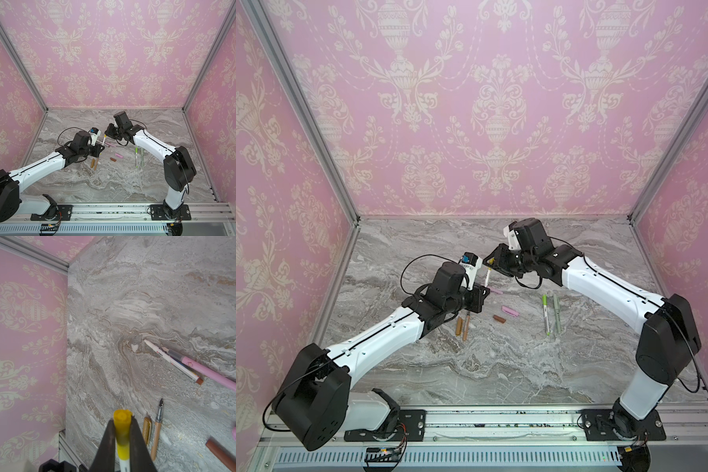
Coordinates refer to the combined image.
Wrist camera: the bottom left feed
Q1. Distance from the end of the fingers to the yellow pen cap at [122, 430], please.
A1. 1.1 centimetres.

